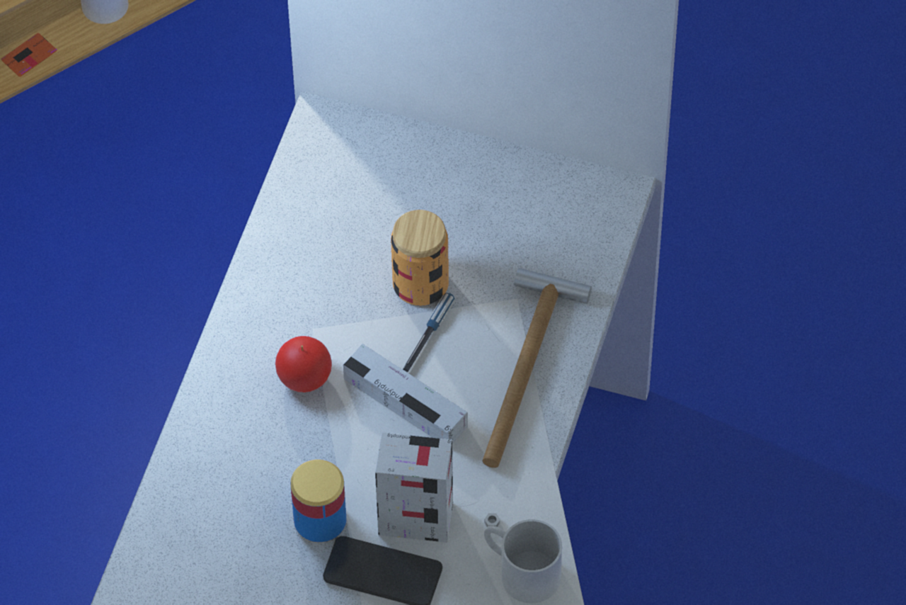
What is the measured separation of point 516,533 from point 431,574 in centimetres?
13.5

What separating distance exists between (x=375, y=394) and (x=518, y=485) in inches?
9.75

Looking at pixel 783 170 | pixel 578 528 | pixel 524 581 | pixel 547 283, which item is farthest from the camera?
pixel 783 170

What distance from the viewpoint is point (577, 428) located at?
18.766ft

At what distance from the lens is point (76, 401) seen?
5.75 meters

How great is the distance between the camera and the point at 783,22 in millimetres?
6173

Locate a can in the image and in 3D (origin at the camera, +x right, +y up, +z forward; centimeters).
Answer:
(318, 501), at (-18.3, -27.2, 479.8)

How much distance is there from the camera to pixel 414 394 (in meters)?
4.97

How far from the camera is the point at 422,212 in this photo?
5.02 metres

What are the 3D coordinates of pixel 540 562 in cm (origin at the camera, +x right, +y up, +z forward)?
(12.1, -36.0, 486.4)

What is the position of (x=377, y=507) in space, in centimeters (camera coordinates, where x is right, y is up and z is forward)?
(-10.4, -28.2, 482.8)

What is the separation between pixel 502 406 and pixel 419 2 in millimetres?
593

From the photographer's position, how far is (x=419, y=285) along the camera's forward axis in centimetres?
505.2

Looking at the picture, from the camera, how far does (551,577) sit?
4.79 m

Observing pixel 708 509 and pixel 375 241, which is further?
pixel 708 509

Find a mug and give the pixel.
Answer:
[529,559]

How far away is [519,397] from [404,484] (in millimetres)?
297

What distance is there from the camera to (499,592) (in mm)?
4843

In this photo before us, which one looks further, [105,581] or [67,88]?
[67,88]
